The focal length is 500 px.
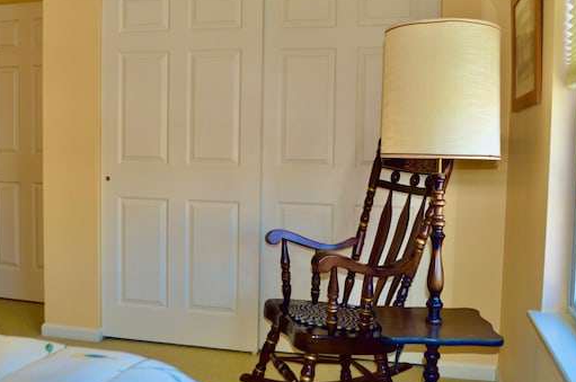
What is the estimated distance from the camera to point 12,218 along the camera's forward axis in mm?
3477

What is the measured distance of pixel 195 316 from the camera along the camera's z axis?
2.69m

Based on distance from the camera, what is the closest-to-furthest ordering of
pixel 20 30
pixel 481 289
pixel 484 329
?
pixel 484 329 → pixel 481 289 → pixel 20 30

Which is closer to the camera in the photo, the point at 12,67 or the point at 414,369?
the point at 414,369

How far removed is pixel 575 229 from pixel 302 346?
92cm

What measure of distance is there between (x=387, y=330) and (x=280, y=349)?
123cm

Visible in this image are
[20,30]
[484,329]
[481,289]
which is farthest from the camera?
[20,30]

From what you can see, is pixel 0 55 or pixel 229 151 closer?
pixel 229 151

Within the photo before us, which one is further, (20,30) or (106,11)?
(20,30)

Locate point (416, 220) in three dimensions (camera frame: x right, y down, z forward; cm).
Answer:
(52, 12, 202)

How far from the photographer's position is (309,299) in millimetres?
2568

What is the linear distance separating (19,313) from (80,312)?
27.4 inches

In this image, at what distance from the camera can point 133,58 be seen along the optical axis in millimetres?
2660

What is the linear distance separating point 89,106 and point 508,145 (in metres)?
2.15

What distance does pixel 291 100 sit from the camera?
2508 millimetres

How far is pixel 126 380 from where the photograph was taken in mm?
1044

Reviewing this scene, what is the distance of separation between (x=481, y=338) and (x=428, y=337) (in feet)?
0.51

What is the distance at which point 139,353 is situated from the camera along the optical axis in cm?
263

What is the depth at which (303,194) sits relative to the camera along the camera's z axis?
2522 millimetres

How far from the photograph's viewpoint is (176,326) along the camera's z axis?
2.72 meters

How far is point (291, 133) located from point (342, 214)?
1.59 feet

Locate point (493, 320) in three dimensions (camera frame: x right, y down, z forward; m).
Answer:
(0.97, 0.61, 2.37)

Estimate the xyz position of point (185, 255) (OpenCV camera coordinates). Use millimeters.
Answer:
(-554, 346, 2683)
